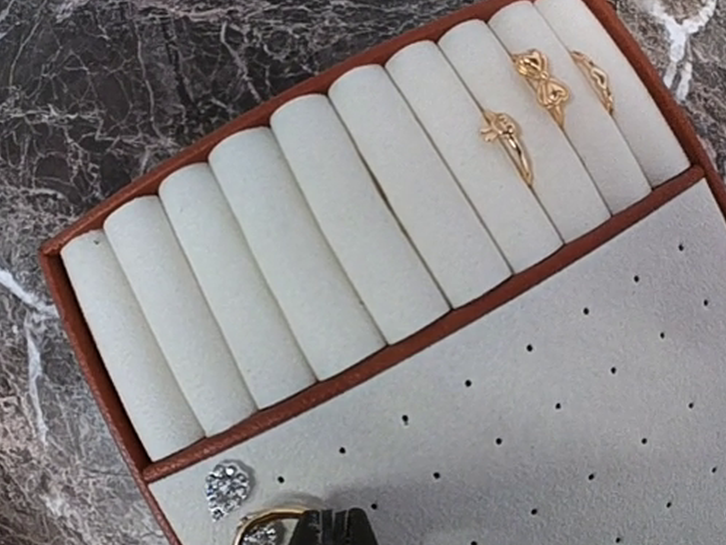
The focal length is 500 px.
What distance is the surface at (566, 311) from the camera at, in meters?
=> about 0.098 meters
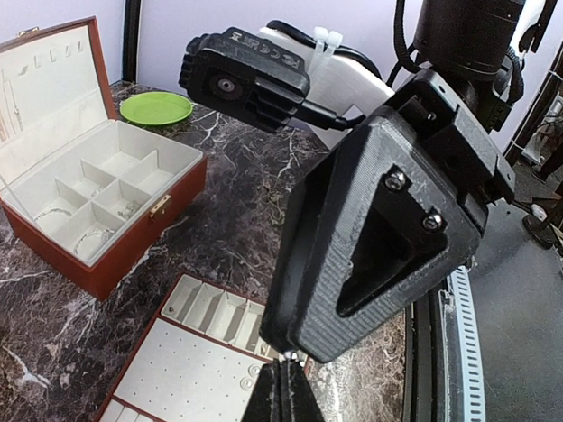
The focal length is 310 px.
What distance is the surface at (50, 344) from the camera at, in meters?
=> about 0.227 meters
